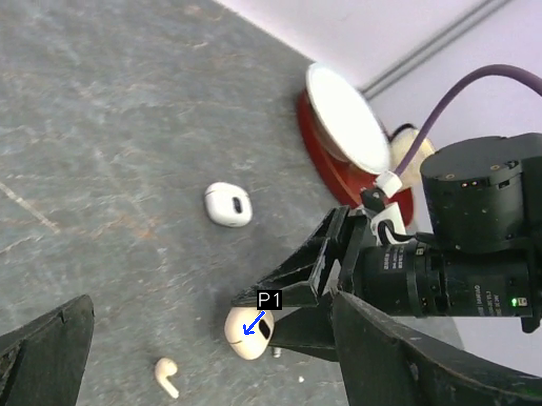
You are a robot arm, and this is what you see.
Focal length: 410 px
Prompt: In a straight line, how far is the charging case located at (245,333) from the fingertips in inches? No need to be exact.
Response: 8 in

